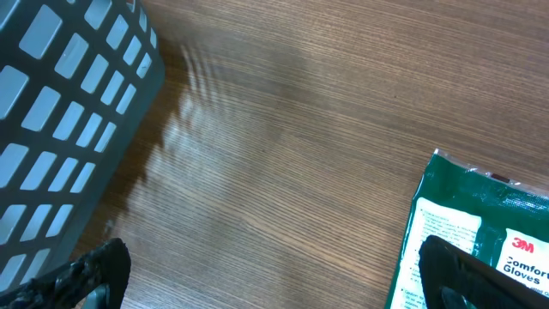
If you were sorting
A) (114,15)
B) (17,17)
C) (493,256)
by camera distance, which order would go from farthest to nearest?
(493,256) > (114,15) > (17,17)

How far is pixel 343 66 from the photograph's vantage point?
288 mm

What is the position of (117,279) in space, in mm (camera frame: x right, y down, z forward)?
(-49, 38, 85)

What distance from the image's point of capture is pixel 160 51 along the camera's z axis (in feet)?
1.012

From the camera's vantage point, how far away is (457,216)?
0.768 feet

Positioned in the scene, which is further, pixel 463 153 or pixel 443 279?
pixel 463 153

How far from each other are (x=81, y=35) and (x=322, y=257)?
0.244 meters

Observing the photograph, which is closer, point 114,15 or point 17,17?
point 17,17

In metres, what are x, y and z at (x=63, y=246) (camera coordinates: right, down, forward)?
(-0.187, 0.080, 0.242)

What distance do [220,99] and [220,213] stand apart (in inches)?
4.53

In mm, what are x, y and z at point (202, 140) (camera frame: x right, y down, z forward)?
(-74, -15, 280)

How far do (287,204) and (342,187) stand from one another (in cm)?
5.3

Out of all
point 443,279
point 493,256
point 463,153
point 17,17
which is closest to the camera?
point 443,279

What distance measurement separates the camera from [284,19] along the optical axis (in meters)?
0.307

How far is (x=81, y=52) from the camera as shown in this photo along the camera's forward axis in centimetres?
17.7

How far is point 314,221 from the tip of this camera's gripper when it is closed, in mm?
164

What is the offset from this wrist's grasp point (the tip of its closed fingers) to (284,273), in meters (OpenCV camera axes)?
(0.008, 0.070, 0.149)

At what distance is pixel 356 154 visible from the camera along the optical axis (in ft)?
0.871

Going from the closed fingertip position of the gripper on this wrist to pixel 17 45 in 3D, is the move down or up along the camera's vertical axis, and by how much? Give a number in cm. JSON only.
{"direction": "up", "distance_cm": 8.9}

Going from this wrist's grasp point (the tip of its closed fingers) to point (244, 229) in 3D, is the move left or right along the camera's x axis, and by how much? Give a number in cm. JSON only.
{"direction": "left", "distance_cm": 2.8}

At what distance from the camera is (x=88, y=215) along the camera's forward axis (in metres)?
0.262

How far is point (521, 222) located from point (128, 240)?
0.345 metres

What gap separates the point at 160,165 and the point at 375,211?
0.688 ft

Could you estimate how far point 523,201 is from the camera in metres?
0.235

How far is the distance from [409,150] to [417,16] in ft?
0.494

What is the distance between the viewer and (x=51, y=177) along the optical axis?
0.191 meters

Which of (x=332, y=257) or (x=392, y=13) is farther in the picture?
(x=392, y=13)
